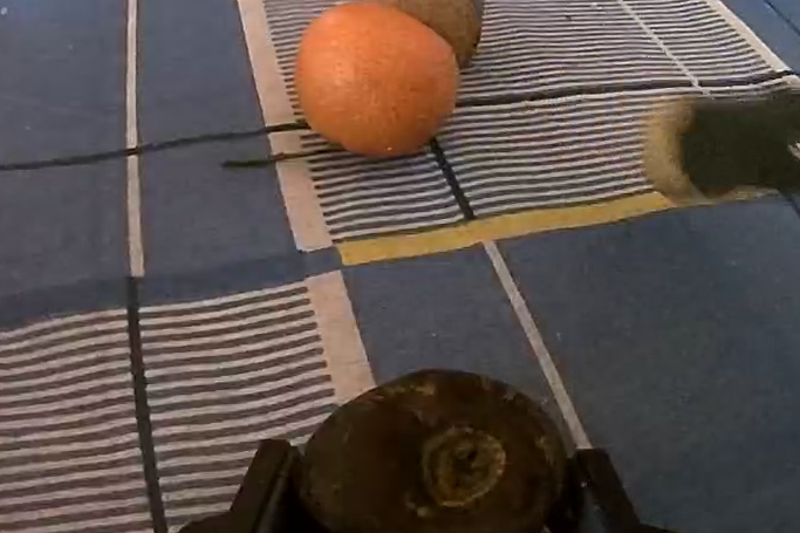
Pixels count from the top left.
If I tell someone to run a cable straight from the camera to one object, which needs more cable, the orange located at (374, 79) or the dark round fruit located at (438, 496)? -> the orange
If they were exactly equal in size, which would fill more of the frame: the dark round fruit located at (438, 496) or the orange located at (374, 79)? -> the dark round fruit
